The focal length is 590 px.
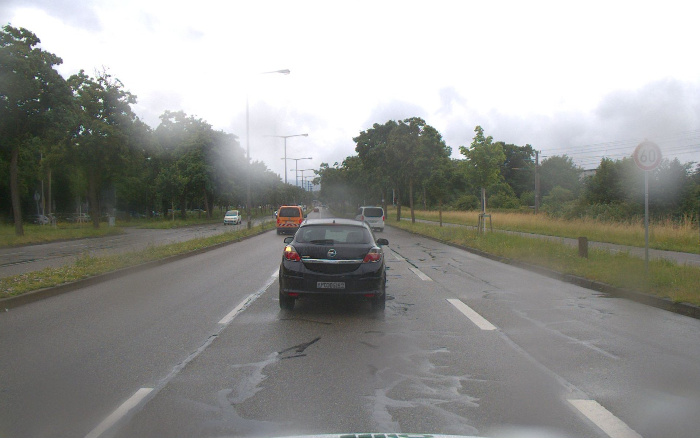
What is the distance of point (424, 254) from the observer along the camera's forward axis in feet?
73.0

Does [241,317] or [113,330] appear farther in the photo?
[241,317]

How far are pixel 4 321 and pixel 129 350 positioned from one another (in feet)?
9.02

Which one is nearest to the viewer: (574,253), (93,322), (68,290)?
(93,322)

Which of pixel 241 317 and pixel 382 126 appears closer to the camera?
pixel 241 317

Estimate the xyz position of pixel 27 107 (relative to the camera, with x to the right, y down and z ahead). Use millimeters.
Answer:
(-18565, -5842, 33290)

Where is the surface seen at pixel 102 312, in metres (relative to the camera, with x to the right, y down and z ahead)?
(-3.79, 1.38, 8.82)

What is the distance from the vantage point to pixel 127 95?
1807 inches

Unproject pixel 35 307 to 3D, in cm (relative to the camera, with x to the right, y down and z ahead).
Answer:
(-508, 139, 933)

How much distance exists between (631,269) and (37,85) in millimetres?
30640

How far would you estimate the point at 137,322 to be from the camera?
7.98 m

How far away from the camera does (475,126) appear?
96.1ft

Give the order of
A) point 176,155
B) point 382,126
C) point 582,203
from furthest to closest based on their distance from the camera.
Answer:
point 176,155
point 382,126
point 582,203

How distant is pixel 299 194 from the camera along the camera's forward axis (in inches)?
1468

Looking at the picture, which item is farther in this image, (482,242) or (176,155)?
(176,155)

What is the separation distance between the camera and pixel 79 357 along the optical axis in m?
6.04

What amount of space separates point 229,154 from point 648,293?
230ft

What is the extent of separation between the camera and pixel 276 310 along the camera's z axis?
8.40 meters

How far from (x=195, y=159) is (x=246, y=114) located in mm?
38562

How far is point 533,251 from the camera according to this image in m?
19.4

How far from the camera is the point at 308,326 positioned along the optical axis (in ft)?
26.3

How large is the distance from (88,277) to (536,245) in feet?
49.2

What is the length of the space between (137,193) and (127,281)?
65.7 metres
